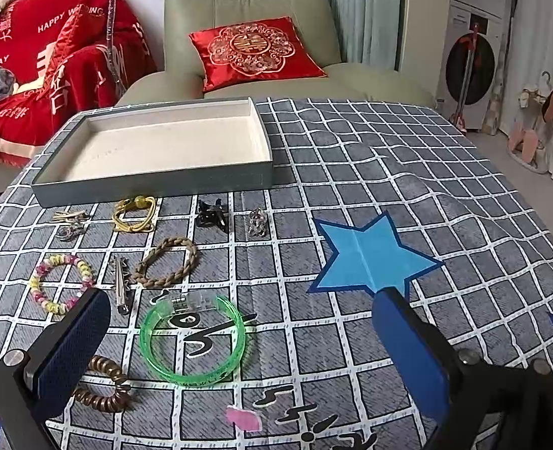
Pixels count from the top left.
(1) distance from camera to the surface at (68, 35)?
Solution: 0.789m
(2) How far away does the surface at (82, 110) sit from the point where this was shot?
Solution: 0.811m
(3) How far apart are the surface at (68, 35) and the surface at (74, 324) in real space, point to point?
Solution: 1.228m
